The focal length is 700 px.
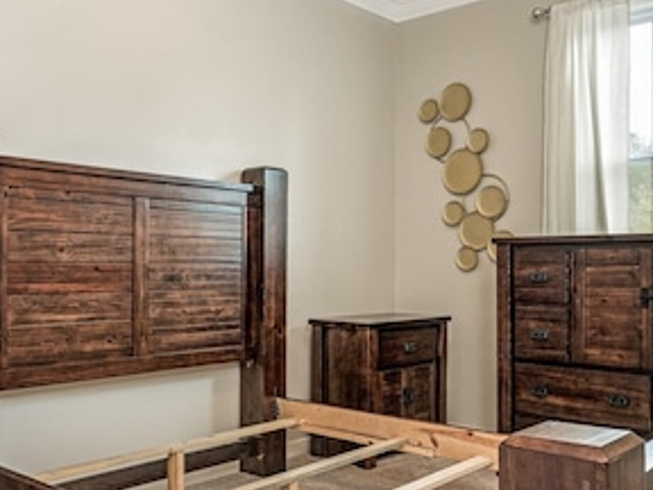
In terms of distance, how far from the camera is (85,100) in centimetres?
316

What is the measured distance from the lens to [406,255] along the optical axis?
4.62 meters

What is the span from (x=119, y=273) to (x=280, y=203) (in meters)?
0.95

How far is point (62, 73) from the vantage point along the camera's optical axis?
309 cm

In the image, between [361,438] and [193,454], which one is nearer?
[361,438]

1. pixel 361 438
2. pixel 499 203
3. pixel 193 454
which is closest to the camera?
pixel 361 438

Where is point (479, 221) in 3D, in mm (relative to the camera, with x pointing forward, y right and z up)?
(4246, 940, 142)

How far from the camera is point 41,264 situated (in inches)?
110

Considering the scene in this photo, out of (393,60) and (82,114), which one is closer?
(82,114)

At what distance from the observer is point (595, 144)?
3673 mm

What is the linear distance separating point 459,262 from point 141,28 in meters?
2.23

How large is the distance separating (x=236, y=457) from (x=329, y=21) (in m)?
2.57

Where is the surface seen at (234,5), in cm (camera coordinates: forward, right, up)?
(376, -47, 124)

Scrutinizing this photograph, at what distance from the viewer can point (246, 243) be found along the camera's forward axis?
138 inches

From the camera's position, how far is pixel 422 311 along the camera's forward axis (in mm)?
4482

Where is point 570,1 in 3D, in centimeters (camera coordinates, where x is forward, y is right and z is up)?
(386, 135, 134)

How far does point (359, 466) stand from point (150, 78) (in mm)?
2199

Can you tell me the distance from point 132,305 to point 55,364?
39cm

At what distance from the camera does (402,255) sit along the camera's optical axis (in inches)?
183

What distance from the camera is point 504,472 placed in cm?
103

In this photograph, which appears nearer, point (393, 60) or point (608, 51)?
point (608, 51)

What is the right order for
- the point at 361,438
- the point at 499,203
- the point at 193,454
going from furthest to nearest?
the point at 499,203, the point at 193,454, the point at 361,438

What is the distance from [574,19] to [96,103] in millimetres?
2507
